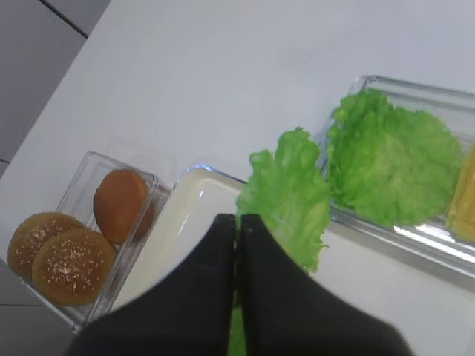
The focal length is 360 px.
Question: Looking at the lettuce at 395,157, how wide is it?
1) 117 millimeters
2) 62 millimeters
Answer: 1

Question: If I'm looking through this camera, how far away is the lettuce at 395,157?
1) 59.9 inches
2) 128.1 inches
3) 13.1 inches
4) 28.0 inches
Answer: 3

